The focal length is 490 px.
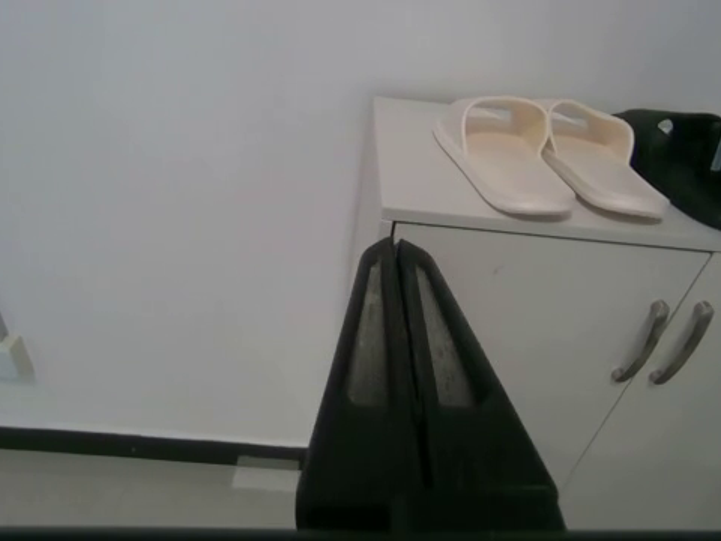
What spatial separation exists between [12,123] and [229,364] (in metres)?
0.478

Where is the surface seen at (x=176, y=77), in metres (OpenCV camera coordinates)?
(-0.229, -0.239, 0.600)

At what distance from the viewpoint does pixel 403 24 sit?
58.7cm

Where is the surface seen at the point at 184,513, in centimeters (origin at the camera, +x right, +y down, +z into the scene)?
(-34.3, 46.9, 92.6)

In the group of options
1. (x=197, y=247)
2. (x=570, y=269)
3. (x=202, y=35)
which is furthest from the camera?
(x=197, y=247)

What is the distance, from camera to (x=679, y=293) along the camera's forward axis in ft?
1.423

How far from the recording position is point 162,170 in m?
0.661

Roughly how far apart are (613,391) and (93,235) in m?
0.709

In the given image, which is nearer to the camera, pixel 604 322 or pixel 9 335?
pixel 604 322

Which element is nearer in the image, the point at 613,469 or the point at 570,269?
the point at 570,269

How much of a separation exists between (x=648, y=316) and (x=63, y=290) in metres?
0.799

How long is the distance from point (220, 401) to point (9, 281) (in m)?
0.399

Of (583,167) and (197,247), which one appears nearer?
(583,167)

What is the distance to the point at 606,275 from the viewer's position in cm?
41.7

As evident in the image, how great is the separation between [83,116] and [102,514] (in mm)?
725

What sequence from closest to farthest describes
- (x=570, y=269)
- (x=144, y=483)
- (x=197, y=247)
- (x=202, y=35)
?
(x=570, y=269)
(x=202, y=35)
(x=197, y=247)
(x=144, y=483)

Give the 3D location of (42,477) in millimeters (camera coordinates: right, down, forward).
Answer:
(-624, 405, 931)

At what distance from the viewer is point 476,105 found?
454 millimetres

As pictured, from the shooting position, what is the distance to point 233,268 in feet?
2.445

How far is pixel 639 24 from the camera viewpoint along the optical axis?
0.604 meters

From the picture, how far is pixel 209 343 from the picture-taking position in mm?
826

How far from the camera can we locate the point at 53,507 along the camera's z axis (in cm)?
90.1

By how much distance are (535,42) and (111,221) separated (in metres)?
0.622
